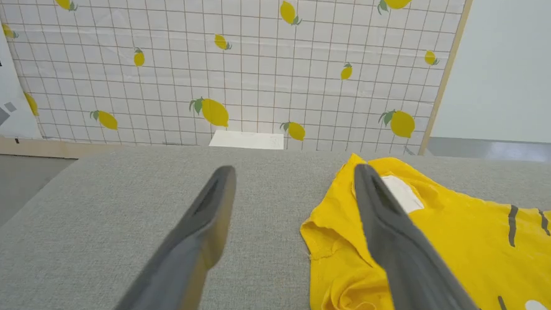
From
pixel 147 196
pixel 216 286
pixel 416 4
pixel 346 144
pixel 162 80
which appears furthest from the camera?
pixel 346 144

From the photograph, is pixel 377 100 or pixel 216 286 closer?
pixel 216 286

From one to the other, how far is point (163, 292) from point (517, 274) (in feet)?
1.01

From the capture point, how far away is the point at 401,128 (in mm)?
948

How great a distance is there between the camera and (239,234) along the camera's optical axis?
289mm

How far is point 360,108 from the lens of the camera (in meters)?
0.92

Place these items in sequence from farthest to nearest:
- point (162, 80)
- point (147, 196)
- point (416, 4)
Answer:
1. point (162, 80)
2. point (416, 4)
3. point (147, 196)

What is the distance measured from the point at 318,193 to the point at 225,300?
0.528ft

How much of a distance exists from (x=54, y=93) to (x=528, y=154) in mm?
1729

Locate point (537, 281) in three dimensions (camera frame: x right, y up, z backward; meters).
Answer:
(0.223, -0.108, -0.244)

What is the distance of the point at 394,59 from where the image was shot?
2.757 feet

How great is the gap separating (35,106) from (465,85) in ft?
4.66

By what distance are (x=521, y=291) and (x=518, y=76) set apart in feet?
3.59

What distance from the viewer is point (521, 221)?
1.011ft

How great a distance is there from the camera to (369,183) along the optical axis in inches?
3.72

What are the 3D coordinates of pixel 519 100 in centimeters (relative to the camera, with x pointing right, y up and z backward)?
(89.7, 20.2, -106.7)

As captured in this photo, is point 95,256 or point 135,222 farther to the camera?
point 135,222

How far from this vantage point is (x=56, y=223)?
308 mm

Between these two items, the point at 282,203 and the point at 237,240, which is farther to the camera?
the point at 282,203

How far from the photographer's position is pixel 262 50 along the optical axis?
833mm

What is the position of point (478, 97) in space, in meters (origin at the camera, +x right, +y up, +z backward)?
(0.732, 0.208, -1.062)

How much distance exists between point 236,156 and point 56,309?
0.26 metres

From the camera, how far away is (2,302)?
0.758 feet
